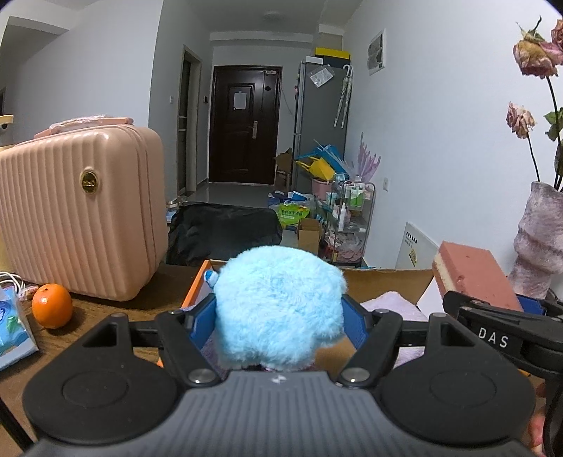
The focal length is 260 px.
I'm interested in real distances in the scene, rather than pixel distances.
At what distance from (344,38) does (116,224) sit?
3515mm

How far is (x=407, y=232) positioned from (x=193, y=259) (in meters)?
1.072

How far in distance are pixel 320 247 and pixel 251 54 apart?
351.7 centimetres

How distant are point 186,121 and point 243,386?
156.77 inches

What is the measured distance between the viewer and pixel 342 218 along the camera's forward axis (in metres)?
1.887

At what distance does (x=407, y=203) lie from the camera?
1.318 metres

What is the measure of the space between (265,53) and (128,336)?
15.361ft

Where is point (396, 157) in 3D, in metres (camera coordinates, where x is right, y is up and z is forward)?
(0.715, 0.477, 1.466)

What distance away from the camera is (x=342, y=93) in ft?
7.986

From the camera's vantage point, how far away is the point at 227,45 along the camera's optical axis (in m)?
3.531

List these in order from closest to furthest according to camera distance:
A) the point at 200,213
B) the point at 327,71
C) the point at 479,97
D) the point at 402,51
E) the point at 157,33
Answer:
1. the point at 479,97
2. the point at 200,213
3. the point at 402,51
4. the point at 157,33
5. the point at 327,71

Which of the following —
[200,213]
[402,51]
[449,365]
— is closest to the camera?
[449,365]

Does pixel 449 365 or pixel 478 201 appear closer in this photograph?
pixel 449 365

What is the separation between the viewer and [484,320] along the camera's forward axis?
113 mm

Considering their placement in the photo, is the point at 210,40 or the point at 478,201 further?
the point at 210,40

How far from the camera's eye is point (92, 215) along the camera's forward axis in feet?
0.817

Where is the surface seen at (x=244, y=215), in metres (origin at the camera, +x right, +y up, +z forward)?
(-0.148, 0.082, 1.083)

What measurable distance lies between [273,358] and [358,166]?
2.264m

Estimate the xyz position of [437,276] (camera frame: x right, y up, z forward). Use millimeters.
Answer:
(142, -38, 206)

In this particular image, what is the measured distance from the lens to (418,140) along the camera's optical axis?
119.2 centimetres

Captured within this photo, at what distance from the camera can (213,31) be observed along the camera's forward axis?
325.2 cm

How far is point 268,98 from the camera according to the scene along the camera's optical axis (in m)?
4.000

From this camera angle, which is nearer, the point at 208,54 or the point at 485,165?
the point at 485,165
